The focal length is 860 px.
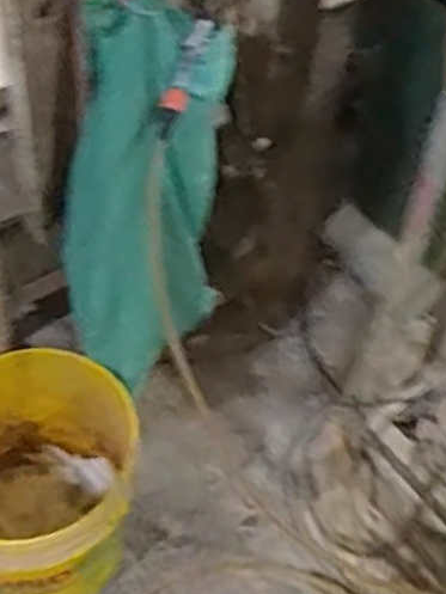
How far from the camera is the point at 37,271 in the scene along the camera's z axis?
65.59 inches

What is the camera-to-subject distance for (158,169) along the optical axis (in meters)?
1.097

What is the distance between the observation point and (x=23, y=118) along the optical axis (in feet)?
3.650

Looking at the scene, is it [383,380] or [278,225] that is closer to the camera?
[383,380]

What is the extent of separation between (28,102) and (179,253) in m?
0.338

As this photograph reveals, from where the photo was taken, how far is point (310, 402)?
182.0cm

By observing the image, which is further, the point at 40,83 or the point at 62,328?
the point at 62,328

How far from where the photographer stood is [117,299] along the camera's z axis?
1.342m

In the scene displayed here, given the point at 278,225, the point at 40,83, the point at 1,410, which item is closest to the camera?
the point at 40,83

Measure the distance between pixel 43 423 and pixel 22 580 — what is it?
276 millimetres

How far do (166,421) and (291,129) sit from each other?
0.649 m

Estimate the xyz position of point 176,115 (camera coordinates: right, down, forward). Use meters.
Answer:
(-0.057, -0.222, 1.036)

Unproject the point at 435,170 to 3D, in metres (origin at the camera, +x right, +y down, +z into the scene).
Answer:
(0.280, -0.167, 1.122)

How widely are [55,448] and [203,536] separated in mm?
311

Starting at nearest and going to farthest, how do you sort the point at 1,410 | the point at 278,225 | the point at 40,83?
1. the point at 40,83
2. the point at 1,410
3. the point at 278,225

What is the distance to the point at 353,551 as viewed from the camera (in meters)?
1.615

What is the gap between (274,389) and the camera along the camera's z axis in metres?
1.849

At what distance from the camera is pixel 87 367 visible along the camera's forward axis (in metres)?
1.417

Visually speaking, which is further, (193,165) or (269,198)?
(269,198)

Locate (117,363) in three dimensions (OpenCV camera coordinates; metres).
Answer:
(-0.177, 0.109, 1.485)

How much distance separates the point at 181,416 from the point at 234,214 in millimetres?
434

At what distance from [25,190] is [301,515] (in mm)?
819

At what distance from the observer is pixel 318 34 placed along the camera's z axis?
52.93 inches
